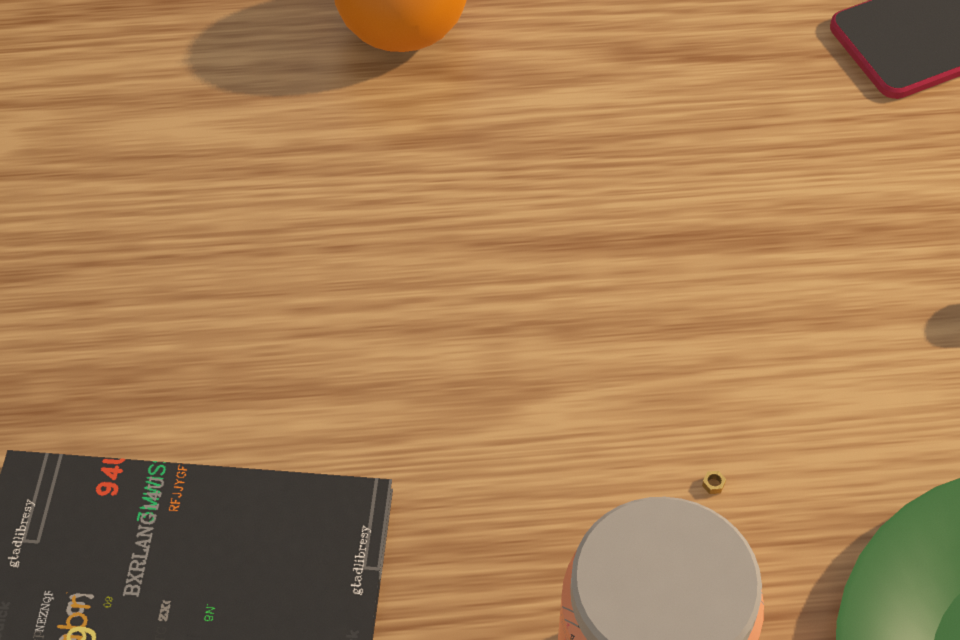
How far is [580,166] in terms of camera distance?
915mm

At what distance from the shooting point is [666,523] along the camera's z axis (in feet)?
2.177

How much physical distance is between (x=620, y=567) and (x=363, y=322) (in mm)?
253

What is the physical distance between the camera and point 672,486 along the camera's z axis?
0.802 m

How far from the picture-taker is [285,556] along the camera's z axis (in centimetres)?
77.1

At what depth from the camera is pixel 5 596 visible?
0.760 m

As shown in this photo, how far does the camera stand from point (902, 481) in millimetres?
804

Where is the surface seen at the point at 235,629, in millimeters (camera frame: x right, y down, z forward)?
(-110, 139, 750)

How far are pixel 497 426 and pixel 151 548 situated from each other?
0.176 metres

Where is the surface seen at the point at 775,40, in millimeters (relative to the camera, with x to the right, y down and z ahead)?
(171, -162, 968)

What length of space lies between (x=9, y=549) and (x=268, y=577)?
12.2 cm

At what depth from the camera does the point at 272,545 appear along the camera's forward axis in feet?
2.540

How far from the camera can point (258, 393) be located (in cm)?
83.3

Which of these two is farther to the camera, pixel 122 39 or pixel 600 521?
pixel 122 39

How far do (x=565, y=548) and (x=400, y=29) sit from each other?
1.022 feet

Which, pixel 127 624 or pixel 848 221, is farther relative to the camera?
pixel 848 221
